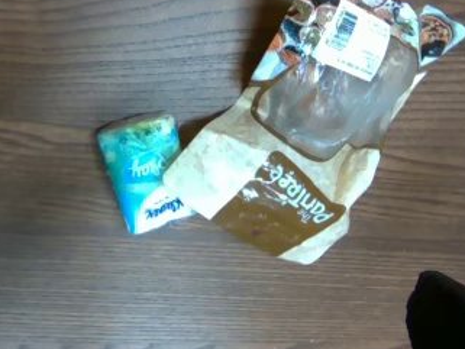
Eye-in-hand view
- In the approach direction, what's the distance between the fingertips and the white label at (349,49)?
- around 0.216 m
- Along the approach direction, how far must the gripper still advance to reach the packet at (273,171)?
- around 0.190 m
- How far should you strafe to line up with the white label at (349,49)?
- 0.104 m to the right
- gripper to the packet at (273,171): go left or go right?
- right
